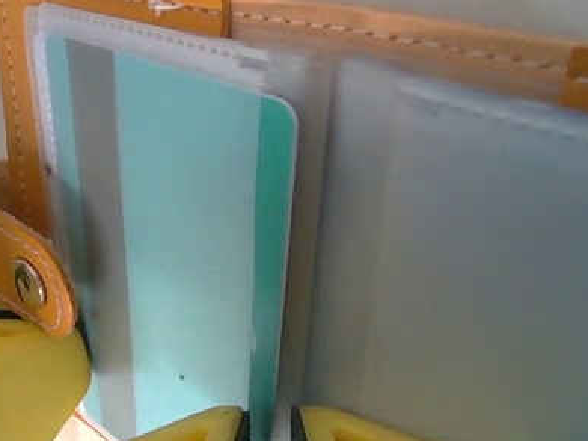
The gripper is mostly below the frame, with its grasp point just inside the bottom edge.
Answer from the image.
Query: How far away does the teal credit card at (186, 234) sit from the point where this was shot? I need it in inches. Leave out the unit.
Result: 3.6
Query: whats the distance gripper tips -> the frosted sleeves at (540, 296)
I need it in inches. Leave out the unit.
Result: 1.9
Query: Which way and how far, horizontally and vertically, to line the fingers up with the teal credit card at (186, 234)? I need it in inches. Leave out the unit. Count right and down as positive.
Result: -0.5, -1.2
